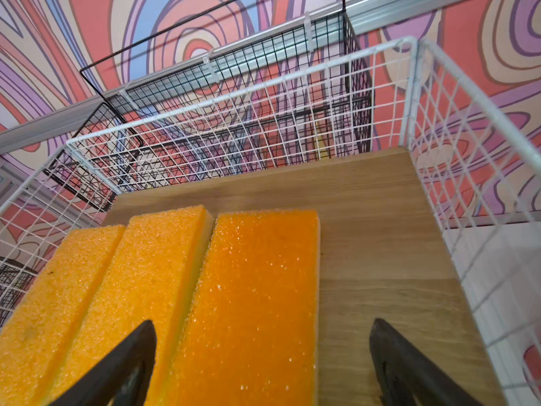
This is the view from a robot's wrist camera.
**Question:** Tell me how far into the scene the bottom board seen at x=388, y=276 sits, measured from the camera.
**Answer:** 0.122 meters

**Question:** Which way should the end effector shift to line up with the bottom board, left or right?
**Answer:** right

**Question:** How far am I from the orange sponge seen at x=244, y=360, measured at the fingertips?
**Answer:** 0.022 meters

